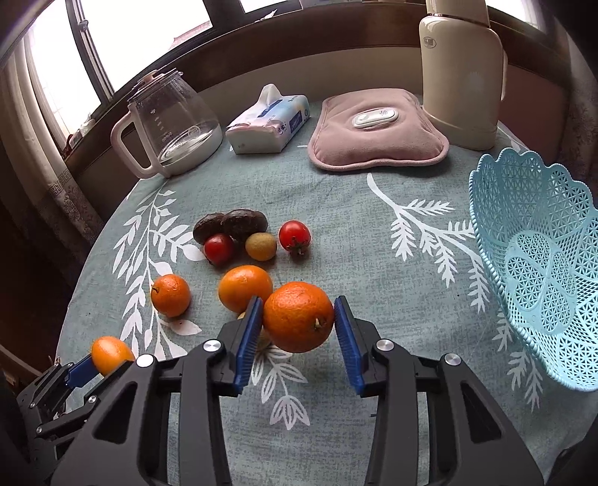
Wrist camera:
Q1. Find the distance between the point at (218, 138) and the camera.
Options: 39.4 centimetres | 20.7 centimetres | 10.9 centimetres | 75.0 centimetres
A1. 39.4 centimetres

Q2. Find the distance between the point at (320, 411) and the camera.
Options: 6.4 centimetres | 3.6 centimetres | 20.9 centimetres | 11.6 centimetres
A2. 11.6 centimetres

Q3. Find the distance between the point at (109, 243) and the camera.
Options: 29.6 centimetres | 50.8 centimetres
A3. 29.6 centimetres

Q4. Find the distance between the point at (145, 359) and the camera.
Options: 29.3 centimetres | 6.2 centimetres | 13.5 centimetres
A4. 6.2 centimetres

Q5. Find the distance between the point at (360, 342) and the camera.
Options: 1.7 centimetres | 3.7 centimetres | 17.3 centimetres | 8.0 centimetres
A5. 8.0 centimetres

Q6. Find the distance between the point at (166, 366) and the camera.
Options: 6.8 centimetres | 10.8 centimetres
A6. 6.8 centimetres

